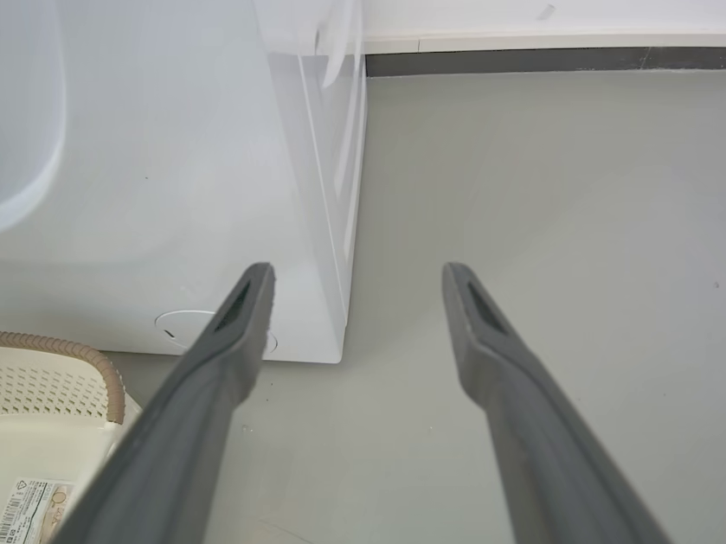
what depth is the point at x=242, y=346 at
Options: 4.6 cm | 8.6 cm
8.6 cm
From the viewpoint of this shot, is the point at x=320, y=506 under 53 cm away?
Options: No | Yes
Yes
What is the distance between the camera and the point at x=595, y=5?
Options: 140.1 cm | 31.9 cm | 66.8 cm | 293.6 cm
66.8 cm
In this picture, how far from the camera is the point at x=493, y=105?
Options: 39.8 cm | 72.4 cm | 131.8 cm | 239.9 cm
72.4 cm
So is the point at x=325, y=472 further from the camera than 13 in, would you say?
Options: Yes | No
Yes
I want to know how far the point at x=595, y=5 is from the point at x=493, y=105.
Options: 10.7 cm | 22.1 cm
22.1 cm
